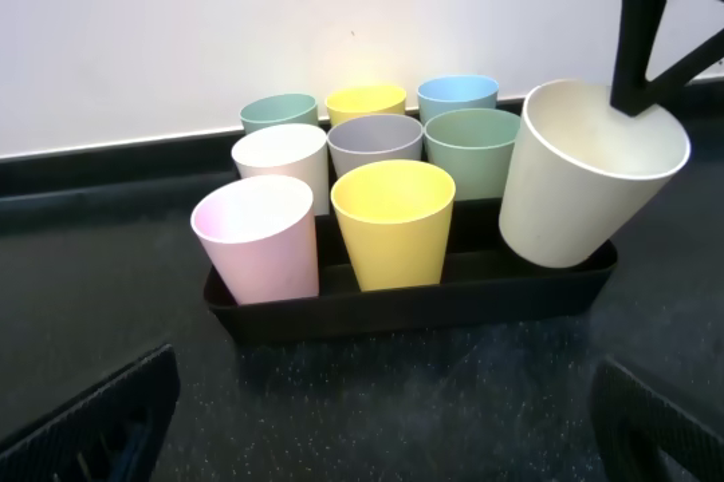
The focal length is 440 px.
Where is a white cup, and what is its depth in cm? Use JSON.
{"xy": [555, 193], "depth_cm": 20.9}
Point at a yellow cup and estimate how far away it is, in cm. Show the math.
Position in the image: (392, 194)
Endpoints: (390, 161), (402, 285)
Size in pixels = √((402 - 390)² + (285 - 161)²) = 125 px
True size ≈ 8.5 cm
Depth = focal length · true size / size in pixels = 440 · 8.5 / 125 = 29.9 cm
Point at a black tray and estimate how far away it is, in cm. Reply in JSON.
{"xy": [496, 288], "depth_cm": 26.2}
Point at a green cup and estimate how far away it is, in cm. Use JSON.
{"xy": [469, 133], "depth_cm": 37.0}
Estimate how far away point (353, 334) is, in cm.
28.7
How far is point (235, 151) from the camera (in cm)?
35.1
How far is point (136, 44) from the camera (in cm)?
44.2
